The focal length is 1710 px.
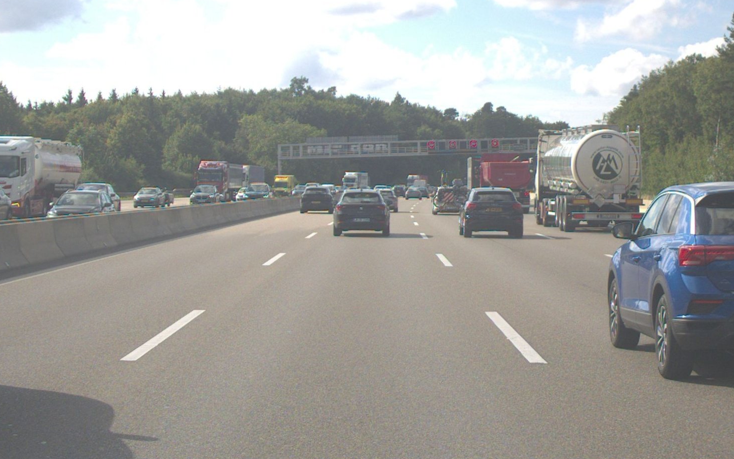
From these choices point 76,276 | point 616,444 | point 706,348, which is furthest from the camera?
point 76,276

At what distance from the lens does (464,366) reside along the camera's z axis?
14.3 m

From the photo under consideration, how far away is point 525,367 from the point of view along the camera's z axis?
14.3 m

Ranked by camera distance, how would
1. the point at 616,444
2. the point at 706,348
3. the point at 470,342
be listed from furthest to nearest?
the point at 470,342 → the point at 706,348 → the point at 616,444

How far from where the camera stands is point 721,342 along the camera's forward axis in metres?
11.6

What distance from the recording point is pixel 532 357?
1526 cm

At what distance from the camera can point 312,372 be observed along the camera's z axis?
14.0 meters

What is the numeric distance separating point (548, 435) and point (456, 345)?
602 cm

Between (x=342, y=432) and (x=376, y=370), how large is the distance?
3651 millimetres

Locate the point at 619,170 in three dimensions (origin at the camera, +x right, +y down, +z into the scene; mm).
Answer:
(8268, -1916, 55894)

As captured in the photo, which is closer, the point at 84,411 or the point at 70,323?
the point at 84,411

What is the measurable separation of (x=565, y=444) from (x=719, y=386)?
205 cm

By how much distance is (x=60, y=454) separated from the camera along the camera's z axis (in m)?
9.80

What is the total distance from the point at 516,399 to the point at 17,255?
19.0 meters

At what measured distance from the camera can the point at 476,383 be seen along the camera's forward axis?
13293 mm

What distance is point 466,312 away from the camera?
20776 millimetres

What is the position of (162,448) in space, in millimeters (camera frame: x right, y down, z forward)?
(-1195, 1274, 10030)

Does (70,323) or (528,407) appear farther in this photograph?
(70,323)

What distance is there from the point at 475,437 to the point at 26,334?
8055 millimetres

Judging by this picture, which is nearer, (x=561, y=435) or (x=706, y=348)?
(x=561, y=435)

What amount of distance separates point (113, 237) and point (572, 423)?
29.7 meters

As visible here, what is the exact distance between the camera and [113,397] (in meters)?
12.2

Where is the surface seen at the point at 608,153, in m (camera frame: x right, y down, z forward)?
(7.93, -2.46, 55.92)
